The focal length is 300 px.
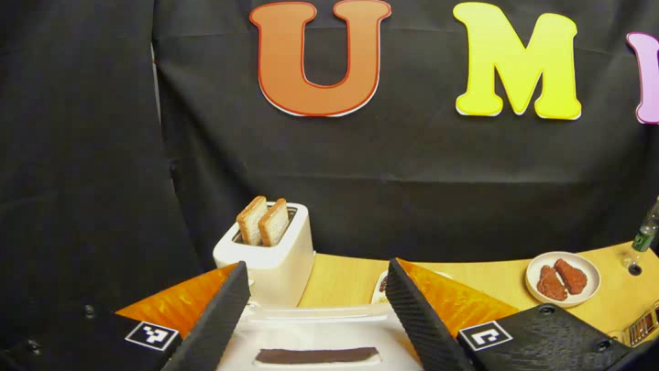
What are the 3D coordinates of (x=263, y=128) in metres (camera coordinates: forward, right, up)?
(0.630, -0.148, 0.141)

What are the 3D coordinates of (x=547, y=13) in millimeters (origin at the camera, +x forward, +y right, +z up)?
(407, 505, 410)

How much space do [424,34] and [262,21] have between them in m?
0.36

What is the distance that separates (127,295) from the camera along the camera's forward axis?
23.46 inches

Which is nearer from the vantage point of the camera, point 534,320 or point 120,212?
point 534,320

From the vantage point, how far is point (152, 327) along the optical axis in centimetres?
7.4

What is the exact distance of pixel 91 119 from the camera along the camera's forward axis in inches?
18.21

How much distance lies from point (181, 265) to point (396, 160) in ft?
2.20

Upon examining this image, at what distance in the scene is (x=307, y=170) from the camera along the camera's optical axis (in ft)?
2.14

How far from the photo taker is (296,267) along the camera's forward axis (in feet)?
1.58

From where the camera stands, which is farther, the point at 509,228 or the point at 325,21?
the point at 509,228

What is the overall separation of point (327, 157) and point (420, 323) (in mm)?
547

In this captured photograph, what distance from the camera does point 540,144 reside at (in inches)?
20.86

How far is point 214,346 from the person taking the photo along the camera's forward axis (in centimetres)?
9.2

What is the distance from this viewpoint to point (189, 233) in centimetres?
75.7

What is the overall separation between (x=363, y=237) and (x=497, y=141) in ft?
1.31

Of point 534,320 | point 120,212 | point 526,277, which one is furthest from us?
point 120,212

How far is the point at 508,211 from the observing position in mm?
603

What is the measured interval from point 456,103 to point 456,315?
55.6 cm

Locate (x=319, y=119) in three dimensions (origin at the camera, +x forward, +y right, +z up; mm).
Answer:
(605, -22, 158)

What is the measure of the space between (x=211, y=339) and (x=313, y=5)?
26.22 inches

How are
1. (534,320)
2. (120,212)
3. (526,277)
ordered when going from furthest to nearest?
(120,212) → (526,277) → (534,320)

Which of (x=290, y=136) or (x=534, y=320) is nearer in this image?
(x=534, y=320)
